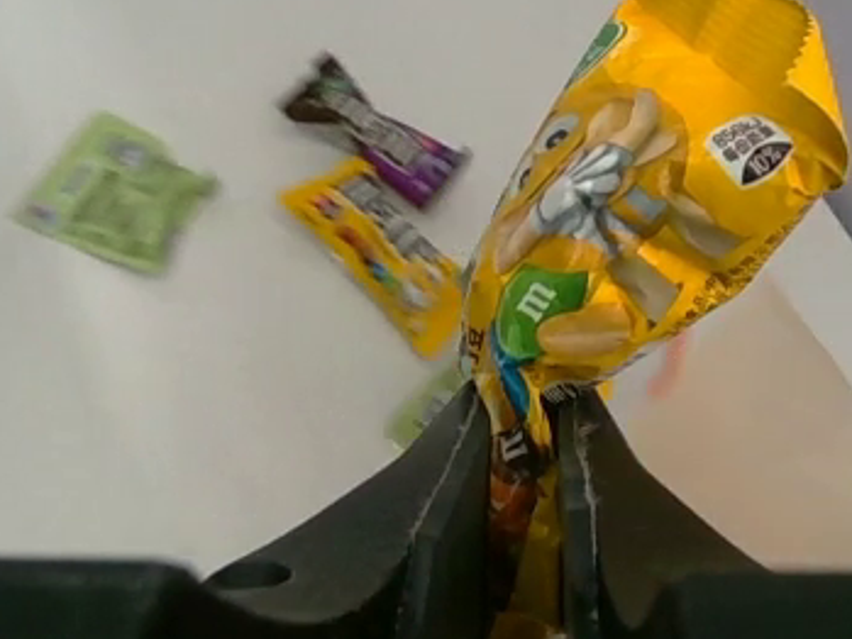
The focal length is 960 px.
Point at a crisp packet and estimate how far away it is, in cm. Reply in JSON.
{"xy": [404, 271], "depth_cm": 58.0}
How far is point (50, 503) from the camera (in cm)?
48.9
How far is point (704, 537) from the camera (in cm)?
8.6
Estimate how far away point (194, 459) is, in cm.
51.7
